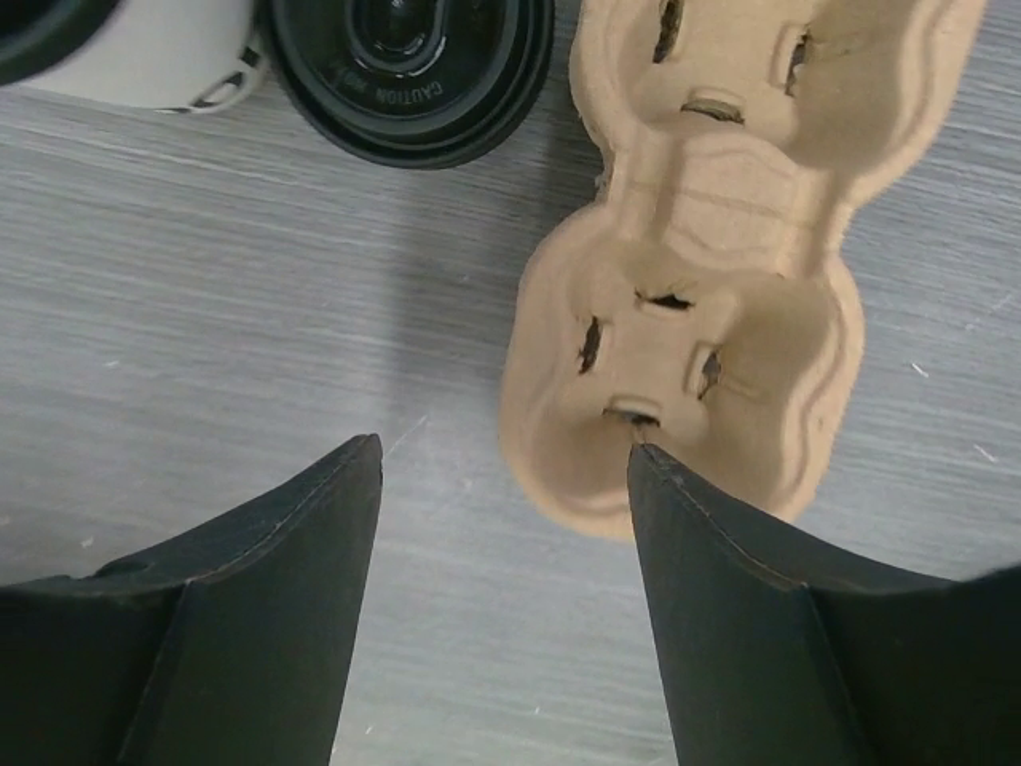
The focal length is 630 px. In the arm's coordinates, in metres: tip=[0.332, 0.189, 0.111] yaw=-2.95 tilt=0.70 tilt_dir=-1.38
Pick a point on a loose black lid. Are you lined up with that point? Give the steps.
Loose black lid: at (412, 61)
Where the gripper would land if lowered vertically: (504, 418)
Error right in the image ≈ -0.027 m
Error up in the image ≈ 0.104 m
Image right, in the arm's axes = (cos(yaw), sin(yaw)) = (cos(-2.95), sin(-2.95)) = (-0.982, -0.190)
Image up, in the arm's axes = (-sin(yaw), cos(yaw)) = (0.190, -0.982)
Move = error right * image right + error up * image up = -0.027 * (-0.982, -0.190) + 0.104 * (0.190, -0.982) = (0.046, -0.097) m
Target = tip + move = (0.332, 0.189) + (0.046, -0.097) = (0.378, 0.092) m
Distance to move = sqrt(0.046^2 + (-0.097)^2) = 0.107 m
Lined up (within 0.02 m)? 0.107 >= 0.02, so no
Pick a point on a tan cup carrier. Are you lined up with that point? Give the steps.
Tan cup carrier: at (734, 240)
Where the gripper would land if lowered vertically: (504, 418)
Error right in the image ≈ 0.066 m
Error up in the image ≈ 0.052 m
Image right, in the arm's axes = (cos(yaw), sin(yaw)) = (cos(-2.95), sin(-2.95)) = (-0.982, -0.190)
Image up, in the arm's axes = (-sin(yaw), cos(yaw)) = (0.190, -0.982)
Move = error right * image right + error up * image up = 0.066 * (-0.982, -0.190) + 0.052 * (0.190, -0.982) = (-0.055, -0.064) m
Target = tip + move = (0.332, 0.189) + (-0.055, -0.064) = (0.277, 0.125) m
Distance to move = sqrt((-0.055)^2 + (-0.064)^2) = 0.084 m
Lined up (within 0.02 m)? 0.084 >= 0.02, so no
